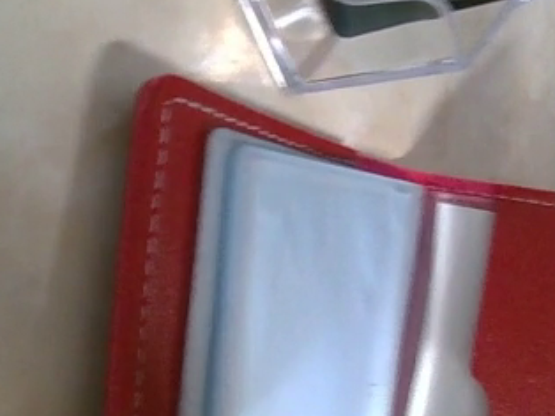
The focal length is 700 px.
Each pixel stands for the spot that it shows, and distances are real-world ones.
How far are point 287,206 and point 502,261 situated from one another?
61mm

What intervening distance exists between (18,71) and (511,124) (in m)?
0.157

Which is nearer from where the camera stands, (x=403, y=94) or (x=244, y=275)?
(x=244, y=275)

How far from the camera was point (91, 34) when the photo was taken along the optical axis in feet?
0.304

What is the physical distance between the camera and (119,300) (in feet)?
0.291

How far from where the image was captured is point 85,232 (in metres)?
0.094

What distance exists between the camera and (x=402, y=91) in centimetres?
15.6

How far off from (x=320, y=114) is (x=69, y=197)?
0.187 feet

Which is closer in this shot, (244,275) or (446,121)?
(244,275)

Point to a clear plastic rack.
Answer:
[303, 32]

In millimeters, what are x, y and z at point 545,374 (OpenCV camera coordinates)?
(54, 34, 139)

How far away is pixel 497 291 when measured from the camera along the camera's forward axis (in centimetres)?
14.3

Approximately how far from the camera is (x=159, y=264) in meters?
0.088

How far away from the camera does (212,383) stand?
0.094 m

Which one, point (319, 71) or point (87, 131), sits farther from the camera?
point (319, 71)

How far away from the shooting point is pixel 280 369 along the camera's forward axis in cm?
10.4

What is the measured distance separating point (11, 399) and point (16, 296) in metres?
0.013

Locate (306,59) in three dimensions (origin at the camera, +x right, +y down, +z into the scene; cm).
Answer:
(0.5, -2.6, 12.7)
